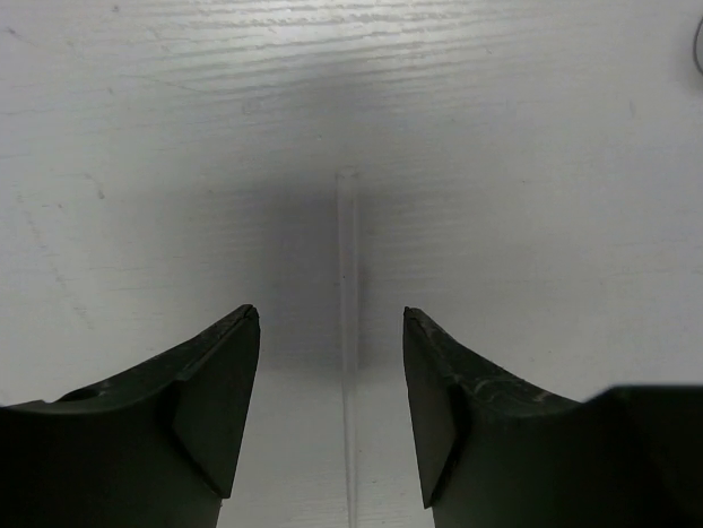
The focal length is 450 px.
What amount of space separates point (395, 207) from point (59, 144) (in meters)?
0.13

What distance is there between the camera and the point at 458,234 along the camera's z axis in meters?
0.19

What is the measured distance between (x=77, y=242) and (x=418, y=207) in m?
0.14

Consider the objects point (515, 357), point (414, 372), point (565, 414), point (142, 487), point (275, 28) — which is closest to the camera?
point (565, 414)

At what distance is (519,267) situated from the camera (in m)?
0.20

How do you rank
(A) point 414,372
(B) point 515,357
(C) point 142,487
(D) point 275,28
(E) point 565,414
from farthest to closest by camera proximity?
(B) point 515,357 → (D) point 275,28 → (A) point 414,372 → (C) point 142,487 → (E) point 565,414

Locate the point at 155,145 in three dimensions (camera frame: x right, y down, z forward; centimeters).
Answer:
(-7.5, -4.5, 16.8)

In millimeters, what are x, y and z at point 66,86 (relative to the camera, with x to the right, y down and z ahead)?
(-103, -64, 158)

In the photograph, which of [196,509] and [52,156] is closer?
[196,509]

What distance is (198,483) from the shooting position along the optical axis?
8.9 centimetres

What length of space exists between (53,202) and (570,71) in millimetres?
206

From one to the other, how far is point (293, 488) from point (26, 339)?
0.507 ft

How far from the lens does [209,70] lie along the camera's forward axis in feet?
0.52

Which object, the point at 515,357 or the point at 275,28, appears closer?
the point at 275,28

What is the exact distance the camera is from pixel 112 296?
0.19 meters

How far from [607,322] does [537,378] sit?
0.04m

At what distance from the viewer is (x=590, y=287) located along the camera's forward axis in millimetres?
201

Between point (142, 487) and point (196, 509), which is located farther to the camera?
point (196, 509)

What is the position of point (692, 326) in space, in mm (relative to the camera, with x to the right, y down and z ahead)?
(163, 30, 212)

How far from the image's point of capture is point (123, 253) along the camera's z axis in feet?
0.61

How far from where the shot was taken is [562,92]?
0.546 feet

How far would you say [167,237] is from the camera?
183 mm

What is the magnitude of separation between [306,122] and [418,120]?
0.139 ft
